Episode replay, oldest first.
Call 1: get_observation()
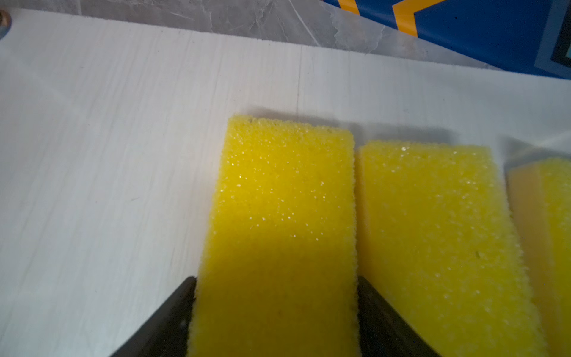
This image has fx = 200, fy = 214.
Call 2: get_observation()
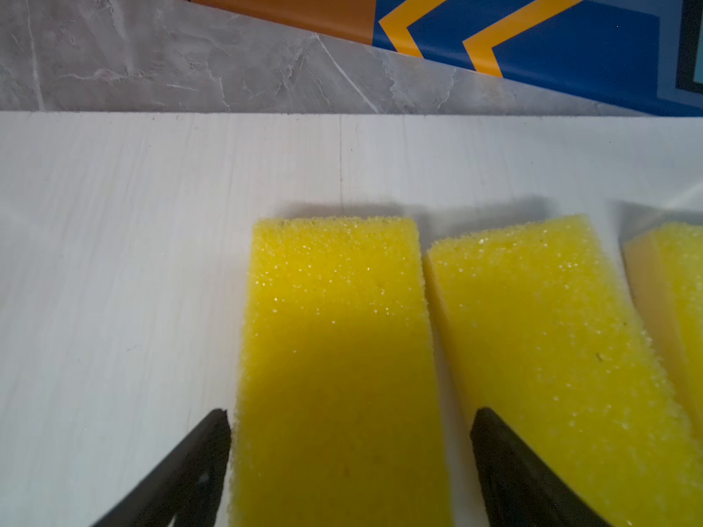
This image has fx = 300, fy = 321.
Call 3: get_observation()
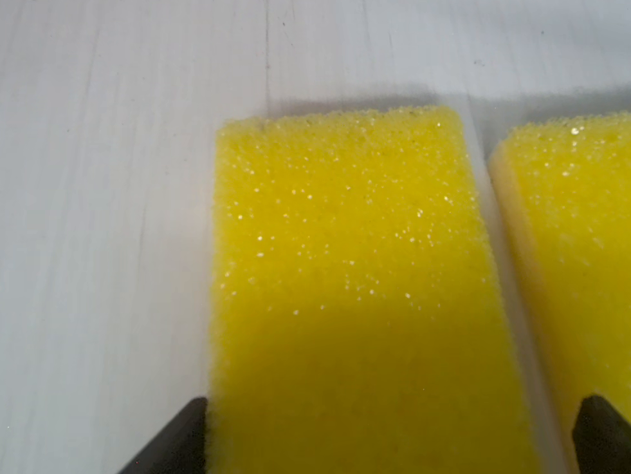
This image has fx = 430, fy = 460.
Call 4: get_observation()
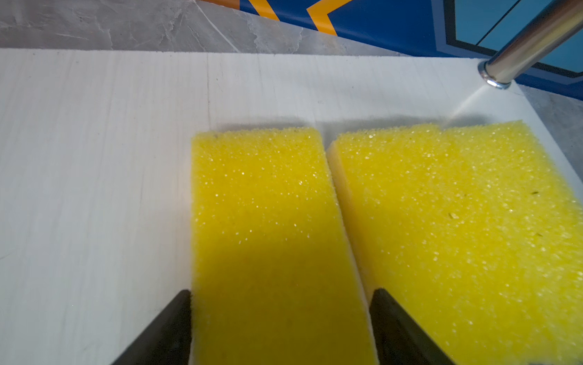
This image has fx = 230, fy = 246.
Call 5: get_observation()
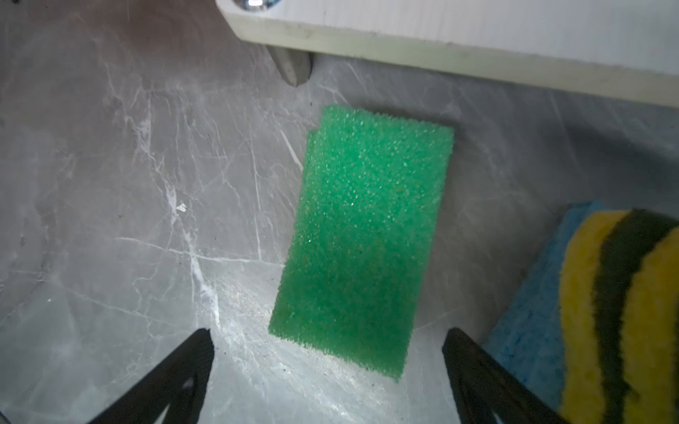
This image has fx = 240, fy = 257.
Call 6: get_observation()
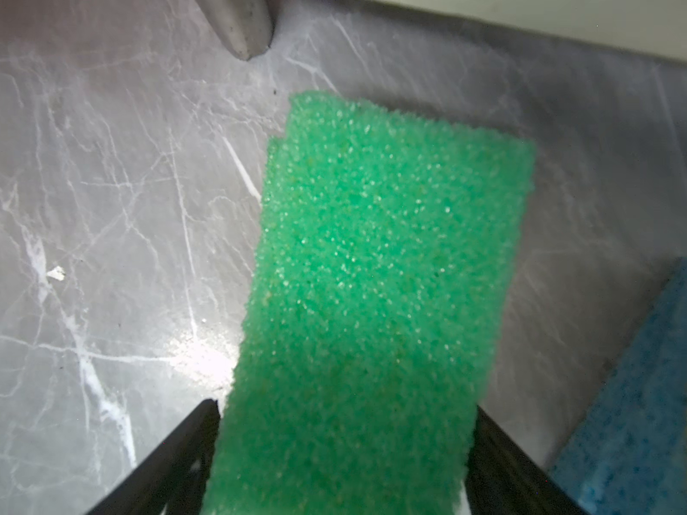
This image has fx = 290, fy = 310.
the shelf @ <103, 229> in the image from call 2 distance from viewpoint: 13.7 centimeters
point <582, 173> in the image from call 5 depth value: 14.5 centimeters
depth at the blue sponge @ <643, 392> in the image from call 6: 10.2 centimeters
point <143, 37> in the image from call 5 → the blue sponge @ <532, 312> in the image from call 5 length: 32.7 centimeters
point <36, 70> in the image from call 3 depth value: 15.2 centimeters
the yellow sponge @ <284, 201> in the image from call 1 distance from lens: 8.6 centimeters
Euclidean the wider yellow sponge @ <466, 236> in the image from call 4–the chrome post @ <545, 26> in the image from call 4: 16.9 centimeters
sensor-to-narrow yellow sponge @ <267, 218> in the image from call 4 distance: 10.6 centimeters
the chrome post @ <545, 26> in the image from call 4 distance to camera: 16.8 centimeters
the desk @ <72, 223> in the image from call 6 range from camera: 12.4 centimeters
